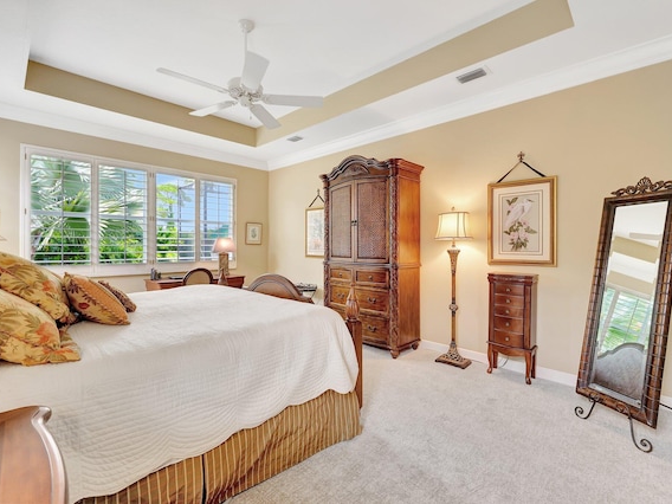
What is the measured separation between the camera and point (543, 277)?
3.09m

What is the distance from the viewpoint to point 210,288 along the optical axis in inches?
124

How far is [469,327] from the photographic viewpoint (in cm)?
358

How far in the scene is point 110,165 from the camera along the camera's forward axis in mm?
4474

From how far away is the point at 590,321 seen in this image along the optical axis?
8.34 feet

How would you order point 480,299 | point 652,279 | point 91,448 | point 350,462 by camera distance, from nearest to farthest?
point 91,448
point 350,462
point 652,279
point 480,299

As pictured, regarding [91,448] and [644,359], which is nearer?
[91,448]

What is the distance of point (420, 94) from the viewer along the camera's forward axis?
3.41 m

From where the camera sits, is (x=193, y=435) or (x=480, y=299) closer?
(x=193, y=435)

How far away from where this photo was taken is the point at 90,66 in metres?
3.55

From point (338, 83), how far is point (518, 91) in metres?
1.91

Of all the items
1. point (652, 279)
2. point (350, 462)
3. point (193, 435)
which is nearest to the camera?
point (193, 435)

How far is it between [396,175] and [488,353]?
80.7 inches

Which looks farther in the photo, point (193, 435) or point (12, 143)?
point (12, 143)

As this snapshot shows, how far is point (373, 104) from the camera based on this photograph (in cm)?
367

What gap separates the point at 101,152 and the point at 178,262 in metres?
1.76

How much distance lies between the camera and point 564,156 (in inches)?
116

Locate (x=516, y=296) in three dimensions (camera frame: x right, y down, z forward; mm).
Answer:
(1652, 405, 2982)

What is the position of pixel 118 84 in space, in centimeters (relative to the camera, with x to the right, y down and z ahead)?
(-255, -197, 394)

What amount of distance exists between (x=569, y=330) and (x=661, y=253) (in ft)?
3.27

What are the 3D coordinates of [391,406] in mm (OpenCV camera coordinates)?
(427, 1186, 2527)

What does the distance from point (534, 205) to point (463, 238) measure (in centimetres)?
71

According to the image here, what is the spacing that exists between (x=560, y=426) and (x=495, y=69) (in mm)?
2911
